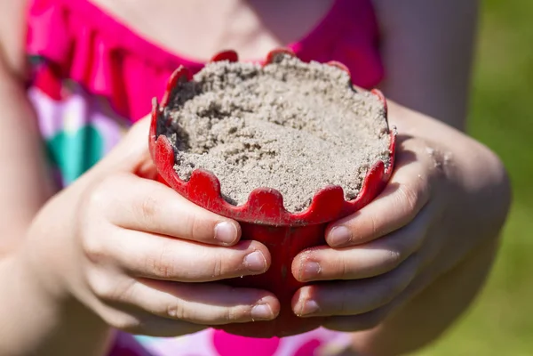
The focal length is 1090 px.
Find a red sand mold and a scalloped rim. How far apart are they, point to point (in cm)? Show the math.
Red sand mold: at (272, 157), depth ≈ 41.2 cm
Scalloped rim: at (261, 196), depth ≈ 37.3 cm
Offset in the image plane ≈ 1.5 cm
Depth offset = 41.2 − 37.3 = 3.9 cm
Distance = √(offset in the image plane² + depth offset²) = √(1.5² + 3.9²) = 4.2 cm
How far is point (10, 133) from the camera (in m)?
0.520
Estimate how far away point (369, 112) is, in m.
0.438
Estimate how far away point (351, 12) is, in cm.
54.8
